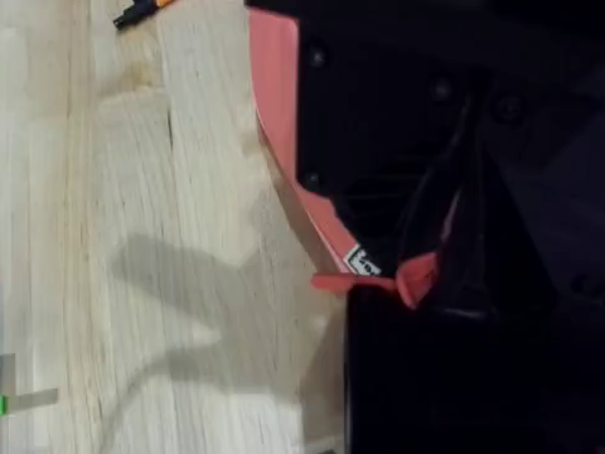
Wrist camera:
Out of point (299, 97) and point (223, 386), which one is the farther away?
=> point (223, 386)
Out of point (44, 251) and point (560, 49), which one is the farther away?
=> point (44, 251)
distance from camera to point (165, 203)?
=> 11.6 inches
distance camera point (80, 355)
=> 10.6 inches
